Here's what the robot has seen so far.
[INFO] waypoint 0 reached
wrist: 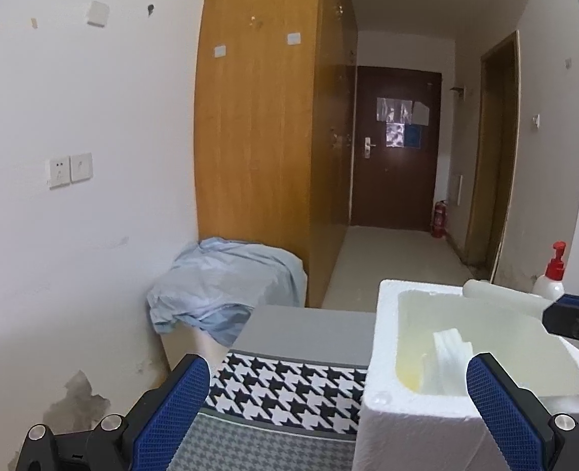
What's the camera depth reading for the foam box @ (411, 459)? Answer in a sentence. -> I'd say 141 mm.
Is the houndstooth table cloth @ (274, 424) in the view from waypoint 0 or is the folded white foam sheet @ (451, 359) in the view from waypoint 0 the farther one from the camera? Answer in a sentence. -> It's the houndstooth table cloth.
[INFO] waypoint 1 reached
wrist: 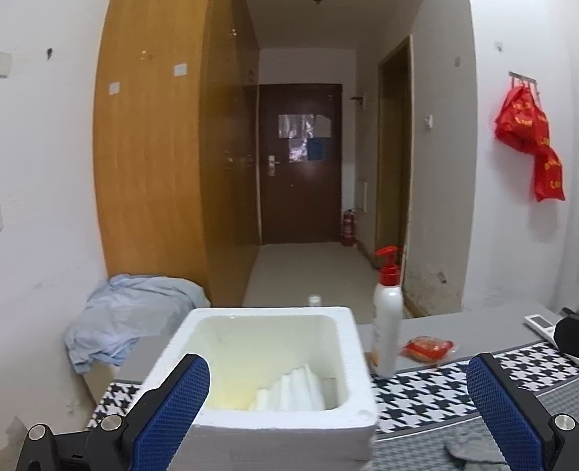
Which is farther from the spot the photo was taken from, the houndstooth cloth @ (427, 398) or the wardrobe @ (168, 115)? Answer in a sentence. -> That would be the wardrobe.
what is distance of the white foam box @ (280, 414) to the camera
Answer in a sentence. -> It's about 180 mm away.
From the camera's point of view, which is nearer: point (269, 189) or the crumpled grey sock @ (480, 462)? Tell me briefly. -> Looks like the crumpled grey sock @ (480, 462).
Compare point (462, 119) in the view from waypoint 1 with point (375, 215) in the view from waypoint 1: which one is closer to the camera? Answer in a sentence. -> It looks like point (462, 119) in the view from waypoint 1 is nearer.
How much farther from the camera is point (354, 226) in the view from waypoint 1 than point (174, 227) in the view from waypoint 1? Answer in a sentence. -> Point (354, 226) in the view from waypoint 1 is farther by 2400 mm.
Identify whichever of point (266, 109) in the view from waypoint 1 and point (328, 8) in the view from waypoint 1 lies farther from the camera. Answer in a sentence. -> That would be point (266, 109) in the view from waypoint 1.
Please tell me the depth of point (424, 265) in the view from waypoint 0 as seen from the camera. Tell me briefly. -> Close to 2660 mm.
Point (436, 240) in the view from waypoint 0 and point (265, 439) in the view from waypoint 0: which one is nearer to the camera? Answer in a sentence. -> That would be point (265, 439) in the view from waypoint 0.
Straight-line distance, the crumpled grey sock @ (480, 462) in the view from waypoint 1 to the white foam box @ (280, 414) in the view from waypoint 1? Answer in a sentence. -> I'd say 242 mm.
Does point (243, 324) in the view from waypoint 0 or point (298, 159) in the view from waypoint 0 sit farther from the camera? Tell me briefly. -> point (298, 159) in the view from waypoint 0
